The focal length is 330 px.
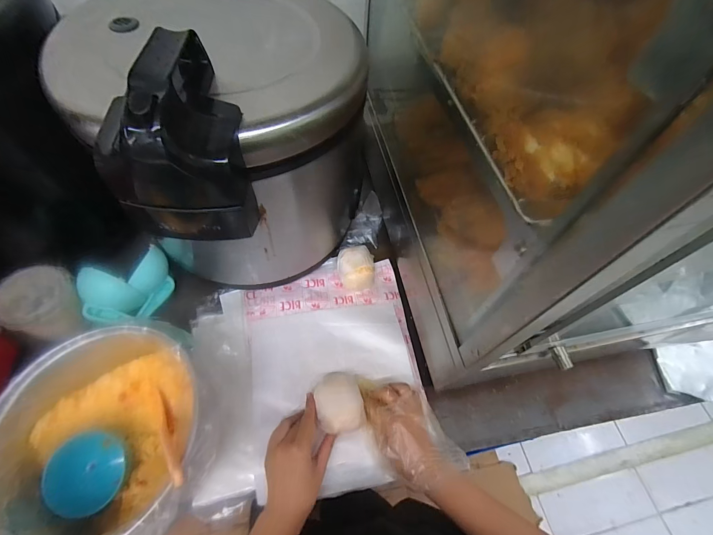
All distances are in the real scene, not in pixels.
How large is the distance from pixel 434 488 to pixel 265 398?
10.31 inches

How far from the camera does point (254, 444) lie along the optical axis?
474 mm

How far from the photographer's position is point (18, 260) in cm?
53.5

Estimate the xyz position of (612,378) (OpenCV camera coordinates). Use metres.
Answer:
(0.424, 0.184, 0.549)

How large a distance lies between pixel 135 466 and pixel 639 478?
5.389 feet

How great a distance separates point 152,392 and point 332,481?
279mm

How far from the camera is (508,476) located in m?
1.204

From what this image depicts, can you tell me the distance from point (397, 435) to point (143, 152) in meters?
0.420

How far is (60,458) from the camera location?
16.01 inches

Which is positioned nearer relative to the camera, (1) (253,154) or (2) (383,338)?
(1) (253,154)

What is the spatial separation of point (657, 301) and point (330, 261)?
626mm

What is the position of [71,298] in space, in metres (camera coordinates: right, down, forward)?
(-0.441, 0.048, 0.514)

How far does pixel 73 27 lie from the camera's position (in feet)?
1.265

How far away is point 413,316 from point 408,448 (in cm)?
20.8

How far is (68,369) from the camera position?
0.439 m

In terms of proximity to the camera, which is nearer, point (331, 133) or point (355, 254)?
point (331, 133)

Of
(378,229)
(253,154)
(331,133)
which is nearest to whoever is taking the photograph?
(253,154)

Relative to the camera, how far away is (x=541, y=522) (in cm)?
112.1

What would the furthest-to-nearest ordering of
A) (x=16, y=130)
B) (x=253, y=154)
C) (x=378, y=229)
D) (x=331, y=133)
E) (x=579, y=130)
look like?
(x=378, y=229) > (x=16, y=130) > (x=331, y=133) > (x=253, y=154) > (x=579, y=130)

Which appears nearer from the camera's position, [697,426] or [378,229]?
[378,229]

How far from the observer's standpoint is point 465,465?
0.439 m

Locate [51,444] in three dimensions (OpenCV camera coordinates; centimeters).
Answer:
(-38.6, 22.4, 42.0)

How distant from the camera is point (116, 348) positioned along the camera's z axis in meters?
0.474
